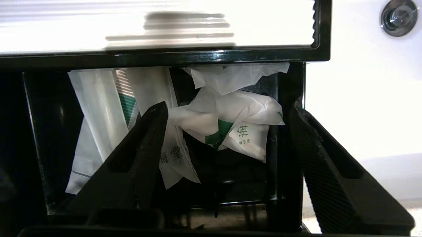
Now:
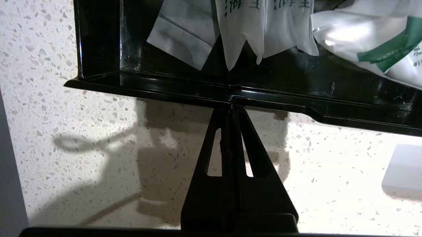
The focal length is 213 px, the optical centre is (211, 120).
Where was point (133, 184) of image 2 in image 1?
out of view
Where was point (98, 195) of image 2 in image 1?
out of view
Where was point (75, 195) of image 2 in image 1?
out of view
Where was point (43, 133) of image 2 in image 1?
out of view
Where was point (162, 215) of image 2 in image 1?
out of view
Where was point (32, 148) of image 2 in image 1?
out of view
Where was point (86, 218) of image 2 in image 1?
out of view
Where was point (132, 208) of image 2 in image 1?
out of view
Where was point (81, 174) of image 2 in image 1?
out of view
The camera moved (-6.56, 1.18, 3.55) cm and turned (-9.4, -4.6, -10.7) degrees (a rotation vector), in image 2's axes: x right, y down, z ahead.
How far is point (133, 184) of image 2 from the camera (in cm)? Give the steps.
In image 1: out of view, so can't triangulate
Depth by eye ≈ 19.2 cm
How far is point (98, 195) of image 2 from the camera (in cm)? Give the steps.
In image 1: out of view, so can't triangulate
Depth by eye ≈ 19.7 cm
